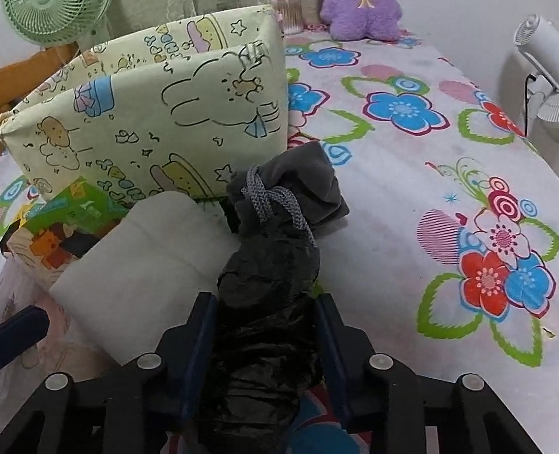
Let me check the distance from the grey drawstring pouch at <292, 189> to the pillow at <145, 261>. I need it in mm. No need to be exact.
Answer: 75 mm
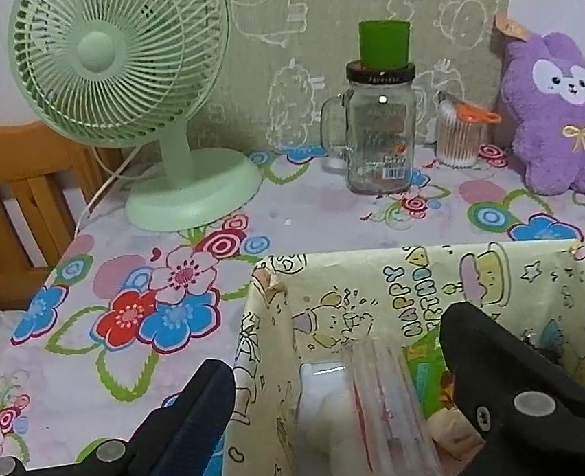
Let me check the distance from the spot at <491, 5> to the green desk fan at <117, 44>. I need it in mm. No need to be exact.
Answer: 445 mm
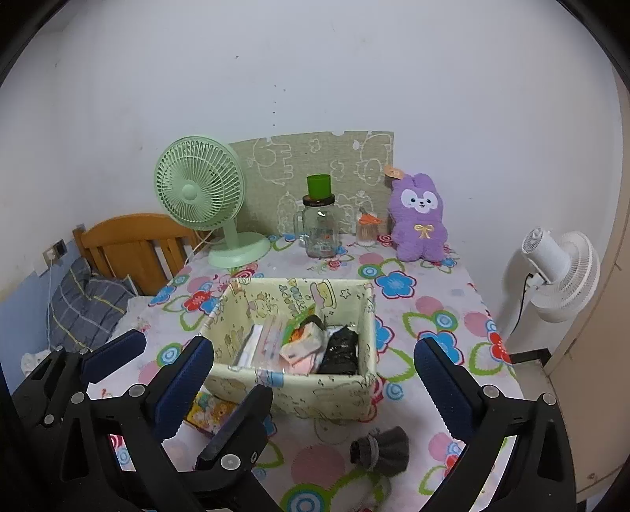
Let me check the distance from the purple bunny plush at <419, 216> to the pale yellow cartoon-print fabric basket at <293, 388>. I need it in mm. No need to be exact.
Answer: 451 mm
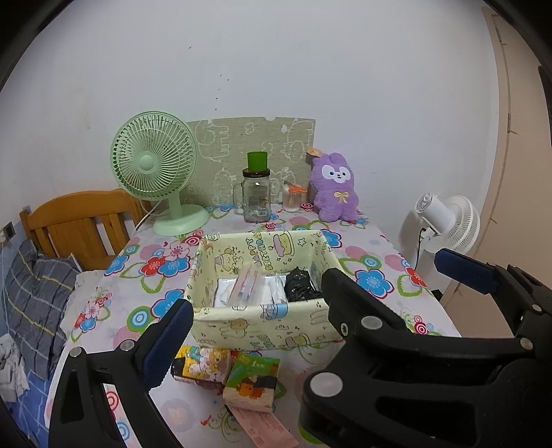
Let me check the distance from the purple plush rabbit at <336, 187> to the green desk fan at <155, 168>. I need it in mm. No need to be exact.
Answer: 467 mm
